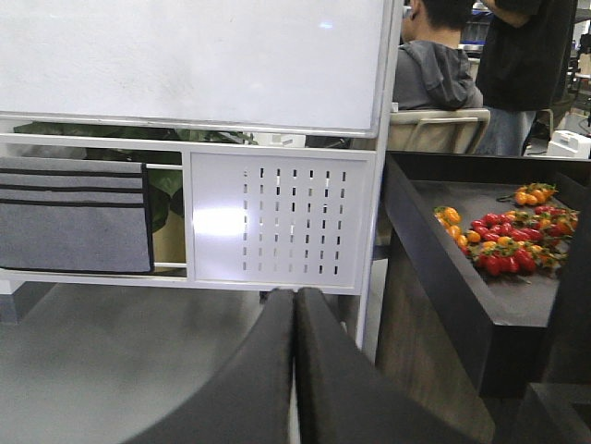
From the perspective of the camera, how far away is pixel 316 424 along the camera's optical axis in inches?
2.68

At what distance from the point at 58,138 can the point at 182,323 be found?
88.4cm

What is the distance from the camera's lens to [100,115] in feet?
3.42

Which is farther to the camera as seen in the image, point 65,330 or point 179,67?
point 65,330

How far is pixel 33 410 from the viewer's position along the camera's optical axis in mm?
1303

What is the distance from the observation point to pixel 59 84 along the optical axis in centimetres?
102.1

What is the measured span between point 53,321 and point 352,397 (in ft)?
6.18

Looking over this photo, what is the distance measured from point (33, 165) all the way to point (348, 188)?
74.1cm

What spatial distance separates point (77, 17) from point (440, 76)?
32.91 inches

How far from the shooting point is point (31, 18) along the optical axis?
97.6 centimetres

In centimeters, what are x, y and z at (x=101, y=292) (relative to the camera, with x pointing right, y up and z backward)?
(-77.9, -34.4, -187.8)

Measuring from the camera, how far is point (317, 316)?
0.325 ft

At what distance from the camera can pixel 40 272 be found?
1.20 m

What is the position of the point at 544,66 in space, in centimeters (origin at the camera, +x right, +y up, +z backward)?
(88.6, 50.1, -161.9)

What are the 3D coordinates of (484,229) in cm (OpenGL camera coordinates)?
(35.9, -4.0, -86.0)

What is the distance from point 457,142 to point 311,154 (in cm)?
44.5

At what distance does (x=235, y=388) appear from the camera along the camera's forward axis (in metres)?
0.07

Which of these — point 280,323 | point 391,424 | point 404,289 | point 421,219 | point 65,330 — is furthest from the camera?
point 65,330

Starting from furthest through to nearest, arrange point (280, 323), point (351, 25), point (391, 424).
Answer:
point (351, 25)
point (280, 323)
point (391, 424)

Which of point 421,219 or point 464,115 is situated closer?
point 421,219

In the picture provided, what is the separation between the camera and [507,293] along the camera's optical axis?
0.70 m

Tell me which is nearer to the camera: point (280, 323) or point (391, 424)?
point (391, 424)

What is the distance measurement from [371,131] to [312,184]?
0.19 metres
